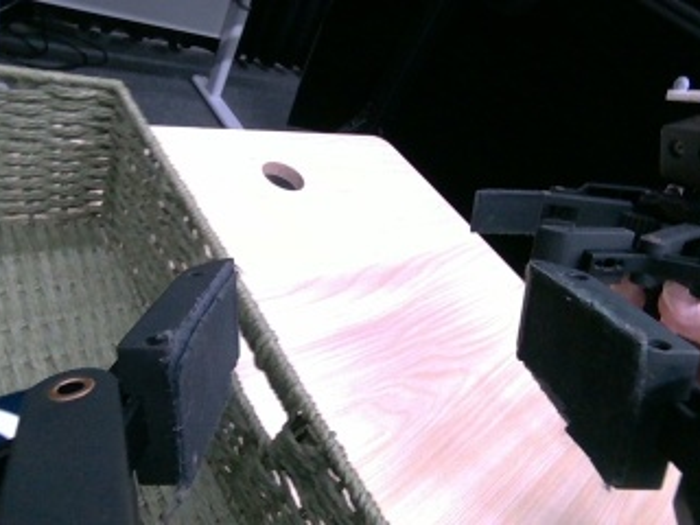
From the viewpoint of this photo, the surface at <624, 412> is 72 mm away.
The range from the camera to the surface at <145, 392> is 68 mm.
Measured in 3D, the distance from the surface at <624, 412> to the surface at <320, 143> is 583 mm.
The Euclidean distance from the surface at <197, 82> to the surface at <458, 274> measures 1810 mm.
